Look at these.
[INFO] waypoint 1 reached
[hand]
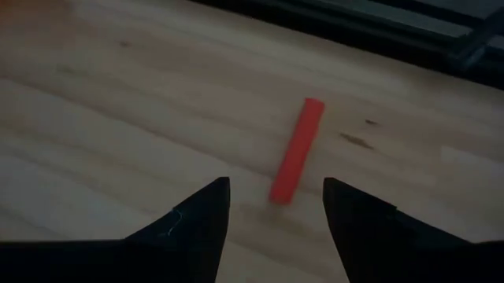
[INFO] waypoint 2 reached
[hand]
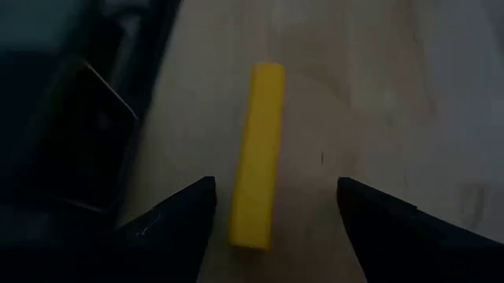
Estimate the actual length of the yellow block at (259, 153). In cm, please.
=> It comes to about 8.0 cm.
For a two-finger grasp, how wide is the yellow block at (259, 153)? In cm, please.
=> It's about 1.5 cm across.
